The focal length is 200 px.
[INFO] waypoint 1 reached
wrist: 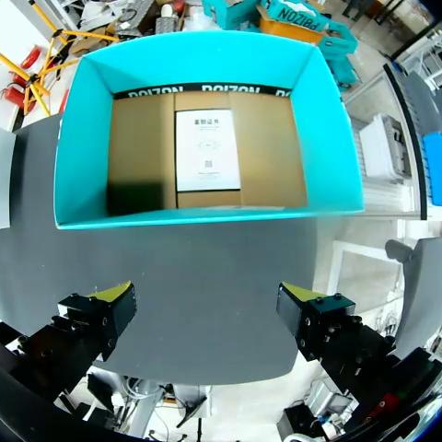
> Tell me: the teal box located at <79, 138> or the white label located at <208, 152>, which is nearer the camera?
the teal box
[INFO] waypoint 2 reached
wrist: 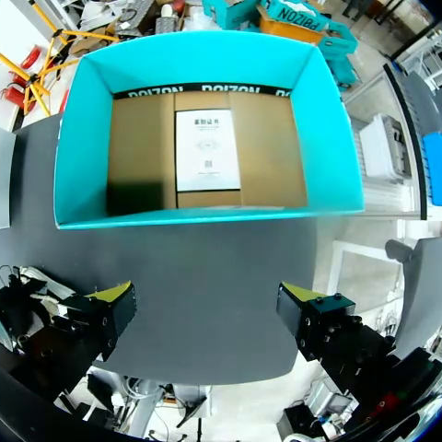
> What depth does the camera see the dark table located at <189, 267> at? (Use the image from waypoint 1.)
Approximately 13.7 inches.
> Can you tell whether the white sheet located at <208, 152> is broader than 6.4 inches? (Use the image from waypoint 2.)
no
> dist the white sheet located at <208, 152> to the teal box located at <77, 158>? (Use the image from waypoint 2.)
About 9.0 inches.
